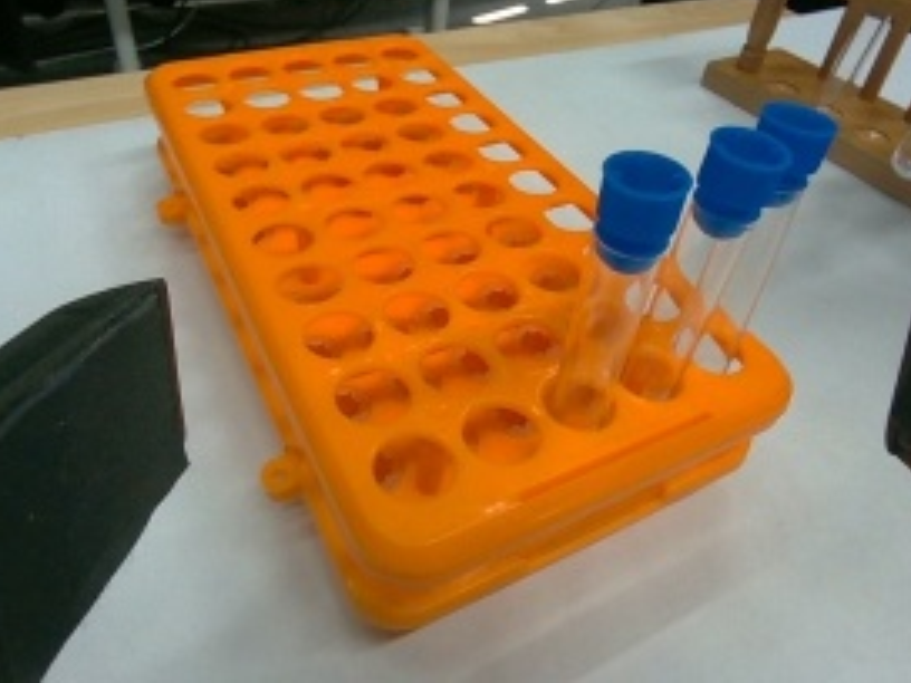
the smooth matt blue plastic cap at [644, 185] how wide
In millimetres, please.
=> approx. 14 mm
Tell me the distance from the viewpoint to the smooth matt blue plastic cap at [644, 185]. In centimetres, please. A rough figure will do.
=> approx. 14 cm
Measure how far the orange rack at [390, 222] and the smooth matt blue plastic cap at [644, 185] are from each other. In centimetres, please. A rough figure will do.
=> approx. 11 cm
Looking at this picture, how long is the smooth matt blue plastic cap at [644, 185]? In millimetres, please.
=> approx. 22 mm
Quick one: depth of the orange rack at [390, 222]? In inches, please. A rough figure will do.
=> approx. 9 in
